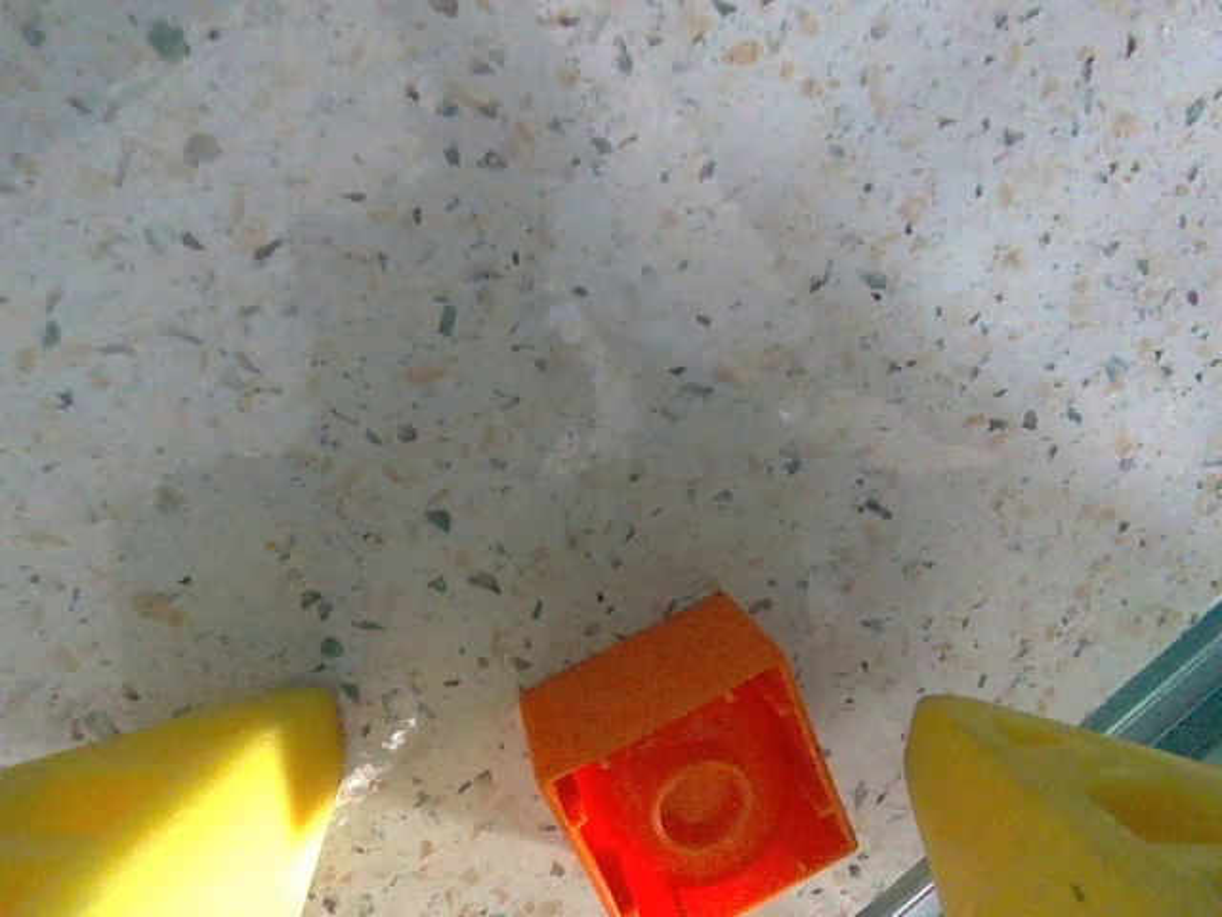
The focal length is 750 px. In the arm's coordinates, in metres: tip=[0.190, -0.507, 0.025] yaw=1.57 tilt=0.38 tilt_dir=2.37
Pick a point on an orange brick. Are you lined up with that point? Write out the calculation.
Orange brick: pixel (688, 784)
Going straight down, the gripper lands at: (620, 730)
Offset right in the image ≈ 0.007 m
Offset up in the image ≈ -0.005 m
Image right, in the arm's axes = (cos(yaw), sin(yaw)) = (cos(1.57), sin(1.57)) = (0.001, 1.000)
Image up, in the arm's axes = (-sin(yaw), cos(yaw)) = (-1.000, 0.001)
Move = offset right × image right + offset up × image up = 0.007 × (0.001, 1.000) + (-0.005) × (-1.000, 0.001) = (0.005, 0.007) m
New position = tip + move = (0.190, -0.507) + (0.005, 0.007) = (0.195, -0.500) m
Length of the move = √(0.005² + 0.007²) = 0.009 m
Lined up (within 0.02 m)? 0.009 < 0.02, so yes
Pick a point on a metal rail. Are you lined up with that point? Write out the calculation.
Metal rail: pixel (1165, 677)
Going straight down, the gripper lands at: (620, 730)
Offset right in the image ≈ 0.101 m
Offset up in the image ≈ -0.011 m, after correcting for the viewing angle (in raw pixels, the point is above the landing spot)
Image right, in the arm's axes = (cos(yaw), sin(yaw)) = (cos(1.57), sin(1.57)) = (0.001, 1.000)
Image up, in the arm's axes = (-sin(yaw), cos(yaw)) = (-1.000, 0.001)
Move = offset right × image right + offset up × image up = 0.101 × (0.001, 1.000) + (-0.011) × (-1.000, 0.001) = (0.011, 0.101) m
New position = tip + move = (0.190, -0.507) + (0.011, 0.101) = (0.201, -0.406) m
Length of the move = √(0.011² + 0.101²) = 0.102 m
Lined up (within 0.02 m)? 0.102 ≥ 0.02, so no
